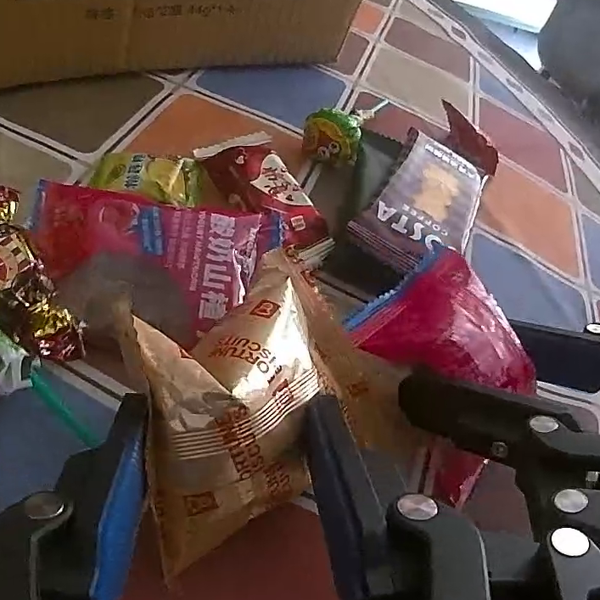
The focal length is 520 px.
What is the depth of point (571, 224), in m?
0.25
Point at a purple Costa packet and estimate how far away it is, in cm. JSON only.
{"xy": [414, 209], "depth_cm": 19.0}
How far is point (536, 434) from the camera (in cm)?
9.7
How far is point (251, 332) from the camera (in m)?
0.11
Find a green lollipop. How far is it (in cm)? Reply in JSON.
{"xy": [333, 133], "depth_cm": 21.0}
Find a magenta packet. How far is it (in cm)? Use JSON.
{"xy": [455, 344], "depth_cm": 14.0}
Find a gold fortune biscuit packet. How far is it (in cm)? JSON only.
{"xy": [243, 395], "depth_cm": 10.3}
